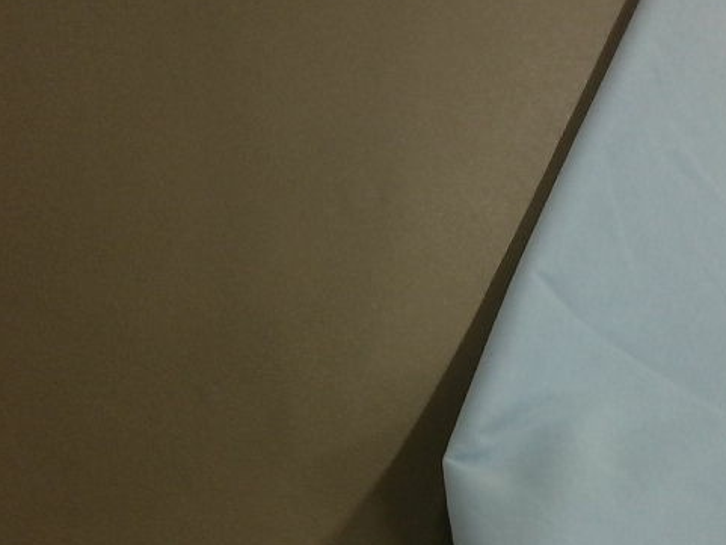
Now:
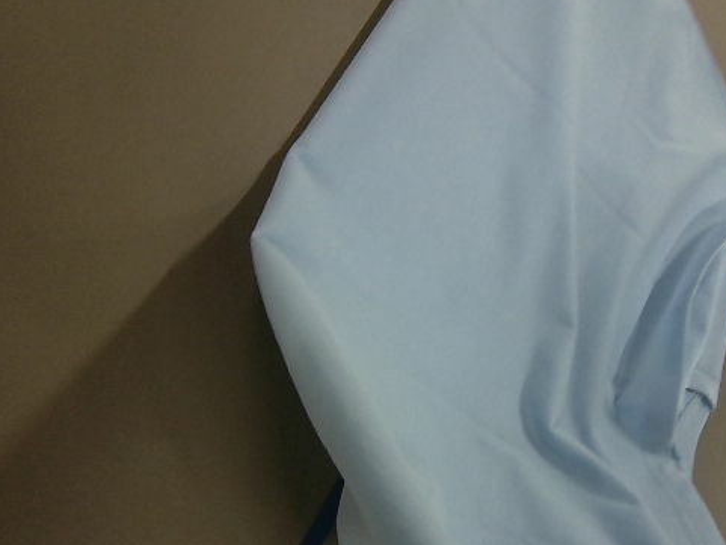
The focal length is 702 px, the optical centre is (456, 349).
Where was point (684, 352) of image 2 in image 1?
out of view
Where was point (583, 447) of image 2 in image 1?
out of view
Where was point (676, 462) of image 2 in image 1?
out of view
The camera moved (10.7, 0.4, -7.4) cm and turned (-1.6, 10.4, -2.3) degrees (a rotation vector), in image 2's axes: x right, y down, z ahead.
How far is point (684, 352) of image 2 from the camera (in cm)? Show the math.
Match in image 1: out of view, so can't triangulate
Depth by eye: about 44.9 cm
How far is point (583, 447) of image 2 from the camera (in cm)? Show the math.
Match in image 1: out of view, so can't triangulate
Depth by eye: about 39.5 cm
